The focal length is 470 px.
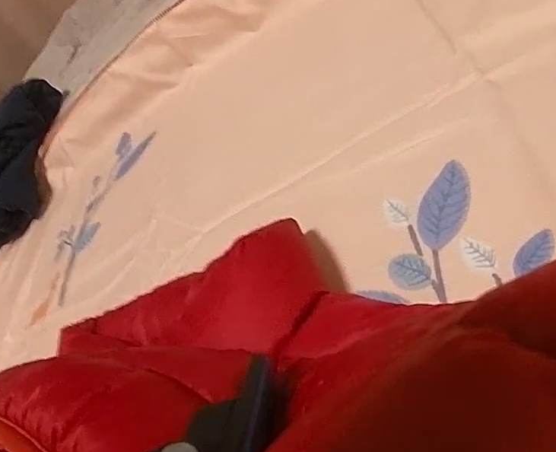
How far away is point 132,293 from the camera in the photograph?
0.318 m

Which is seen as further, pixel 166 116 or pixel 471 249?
pixel 166 116

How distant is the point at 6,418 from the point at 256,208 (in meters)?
0.177

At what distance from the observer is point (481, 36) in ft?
0.770

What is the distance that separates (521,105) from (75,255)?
1.347ft

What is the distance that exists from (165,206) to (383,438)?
316 mm

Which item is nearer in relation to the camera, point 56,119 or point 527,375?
point 527,375

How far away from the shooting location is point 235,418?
91 millimetres

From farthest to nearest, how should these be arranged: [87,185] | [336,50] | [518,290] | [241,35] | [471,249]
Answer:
[87,185] → [241,35] → [336,50] → [471,249] → [518,290]

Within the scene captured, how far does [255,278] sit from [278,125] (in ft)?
0.505

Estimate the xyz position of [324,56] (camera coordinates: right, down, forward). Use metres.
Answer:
(0.033, -0.127, 0.335)

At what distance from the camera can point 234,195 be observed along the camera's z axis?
0.987 feet

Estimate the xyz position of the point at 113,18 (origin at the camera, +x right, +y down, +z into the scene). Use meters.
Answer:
(-0.377, -0.467, 0.939)

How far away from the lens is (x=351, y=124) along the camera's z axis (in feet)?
0.870

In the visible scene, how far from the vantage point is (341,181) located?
23.9 cm

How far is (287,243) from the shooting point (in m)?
0.200

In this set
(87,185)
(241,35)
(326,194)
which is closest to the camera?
(326,194)

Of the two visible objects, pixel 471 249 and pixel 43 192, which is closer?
pixel 471 249

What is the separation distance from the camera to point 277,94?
34.8cm

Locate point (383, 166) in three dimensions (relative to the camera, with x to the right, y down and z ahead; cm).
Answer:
(5.2, -3.0, 22.5)

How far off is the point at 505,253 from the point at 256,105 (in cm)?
24.8

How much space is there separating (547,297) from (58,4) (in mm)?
1502

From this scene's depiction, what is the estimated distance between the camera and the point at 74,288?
1.297 ft
